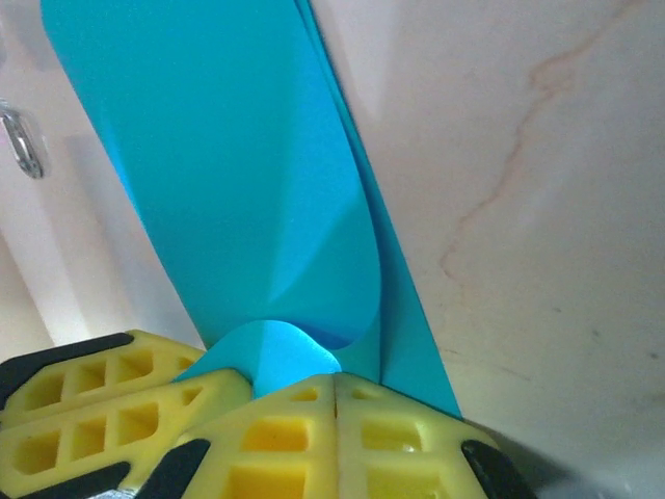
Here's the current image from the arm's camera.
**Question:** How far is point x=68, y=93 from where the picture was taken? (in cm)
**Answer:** 16 cm

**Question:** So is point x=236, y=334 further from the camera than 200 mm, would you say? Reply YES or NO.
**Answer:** NO

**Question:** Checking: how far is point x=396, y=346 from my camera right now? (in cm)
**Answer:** 8 cm

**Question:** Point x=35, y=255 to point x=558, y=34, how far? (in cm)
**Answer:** 48 cm

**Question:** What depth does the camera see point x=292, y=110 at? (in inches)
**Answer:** 3 in

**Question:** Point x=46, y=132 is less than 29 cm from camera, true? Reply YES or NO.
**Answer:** YES

